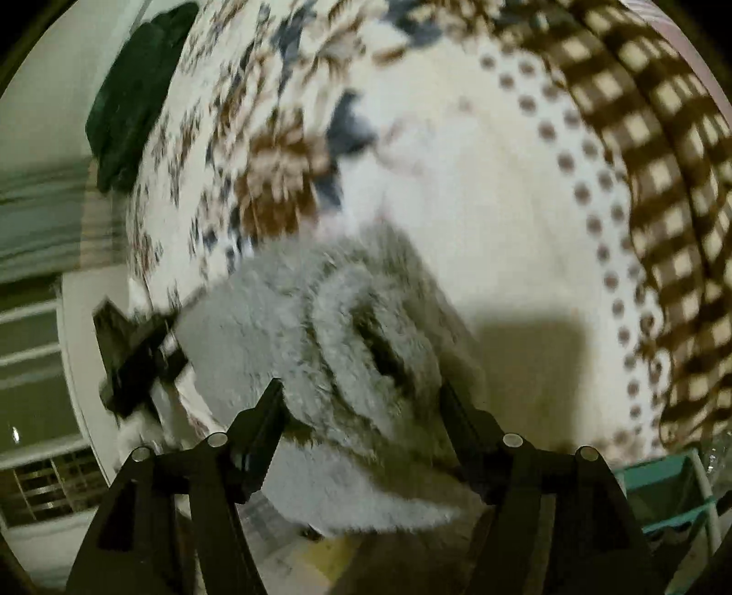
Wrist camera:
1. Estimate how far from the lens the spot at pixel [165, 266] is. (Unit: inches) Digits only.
17.4
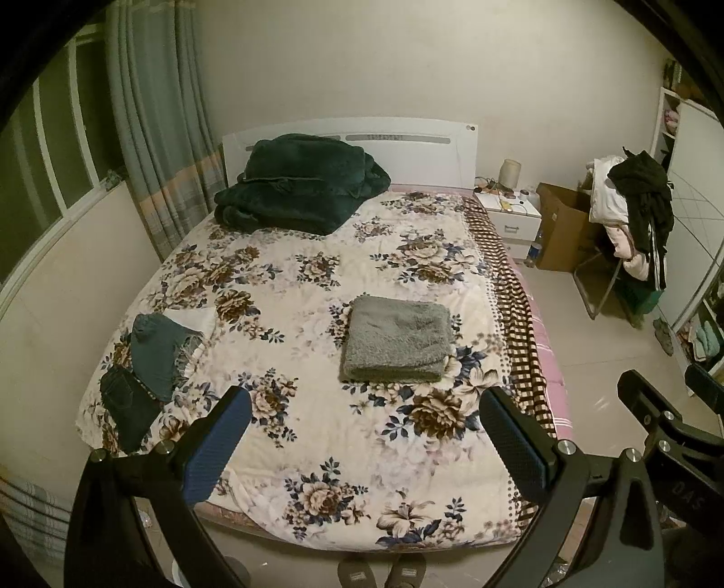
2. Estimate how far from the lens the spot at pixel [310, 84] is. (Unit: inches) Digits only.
54.7
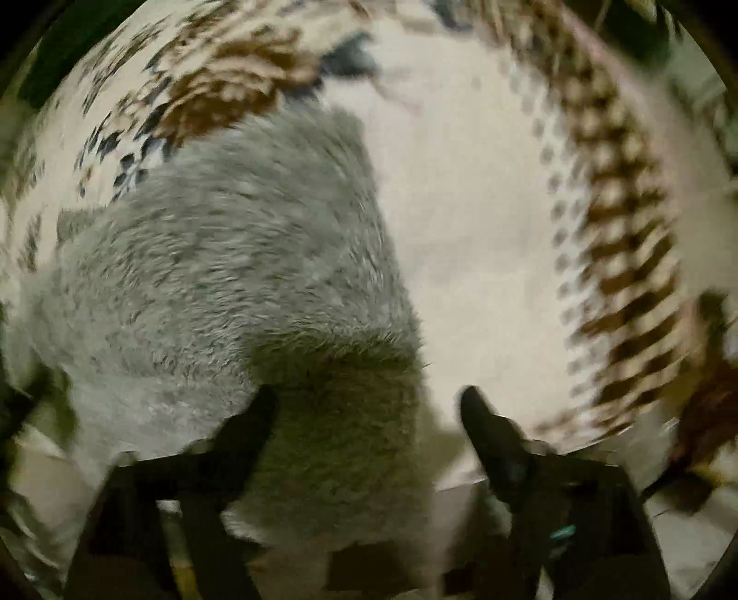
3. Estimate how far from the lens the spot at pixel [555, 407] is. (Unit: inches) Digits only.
5.6
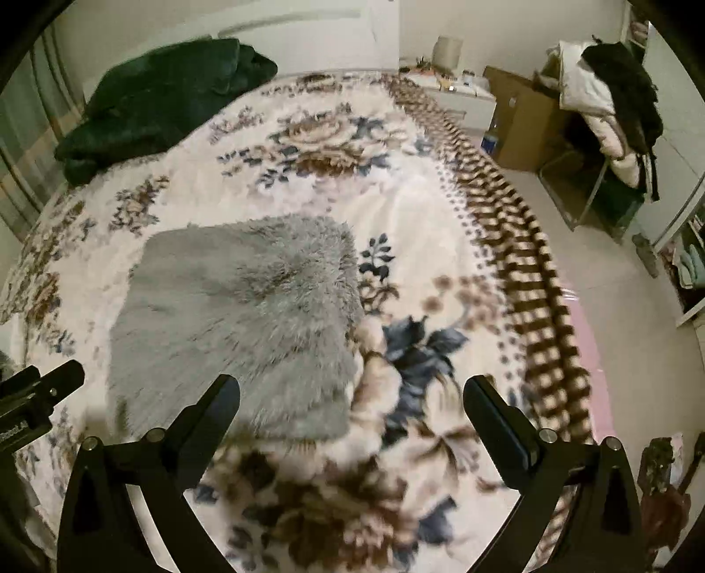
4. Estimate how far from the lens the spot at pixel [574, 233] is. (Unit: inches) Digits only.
45.3
